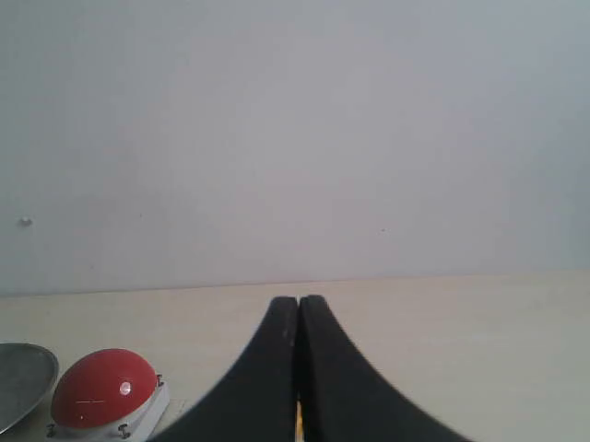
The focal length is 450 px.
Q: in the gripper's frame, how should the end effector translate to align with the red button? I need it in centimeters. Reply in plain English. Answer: Move 16.6cm left and 22.0cm down.
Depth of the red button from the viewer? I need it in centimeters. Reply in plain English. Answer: Estimated at 39.9cm.
